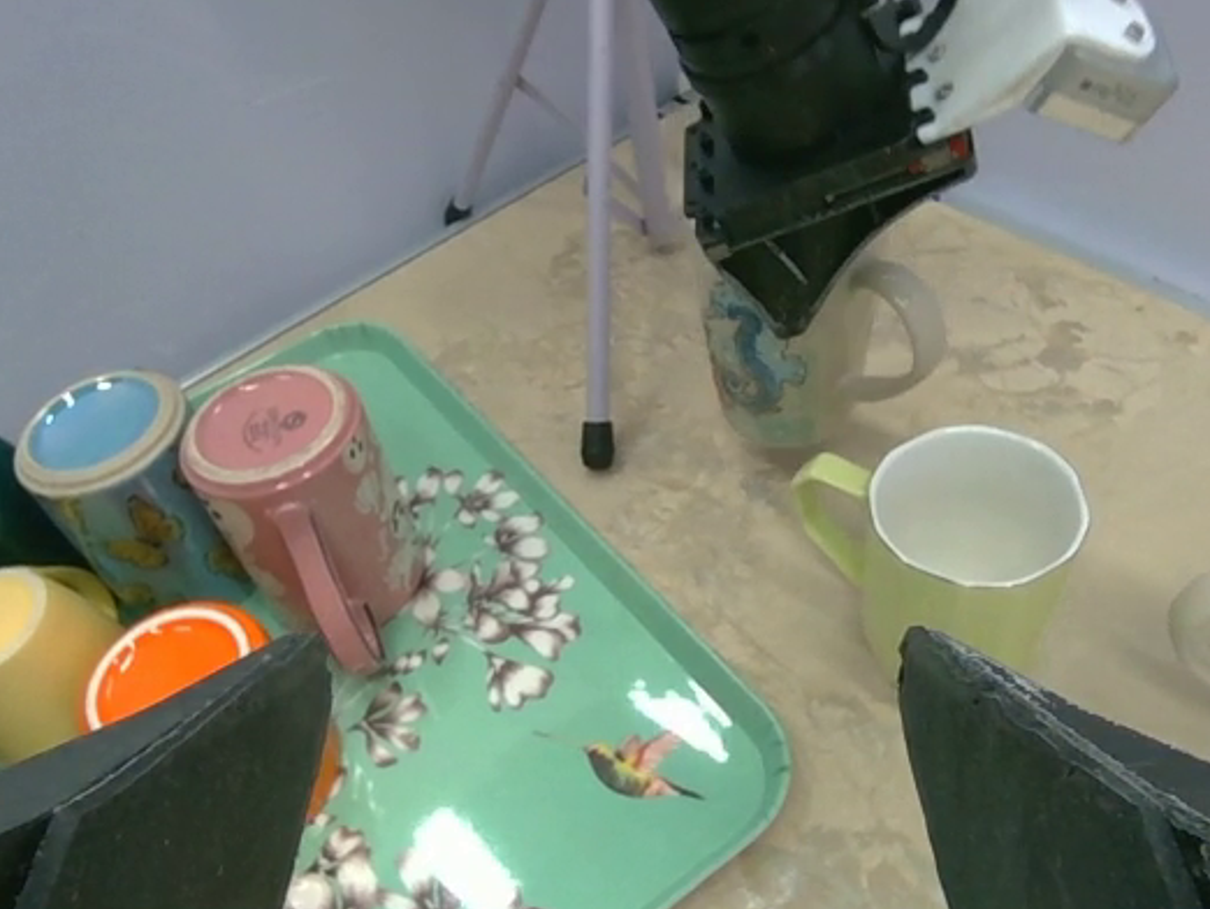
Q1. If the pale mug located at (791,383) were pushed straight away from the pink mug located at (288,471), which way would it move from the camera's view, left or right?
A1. Right.

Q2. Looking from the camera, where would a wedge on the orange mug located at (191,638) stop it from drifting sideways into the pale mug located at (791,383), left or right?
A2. Right.

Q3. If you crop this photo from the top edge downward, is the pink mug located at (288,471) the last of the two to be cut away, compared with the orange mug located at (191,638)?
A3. No.

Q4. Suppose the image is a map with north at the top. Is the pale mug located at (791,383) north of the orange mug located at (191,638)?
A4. Yes.

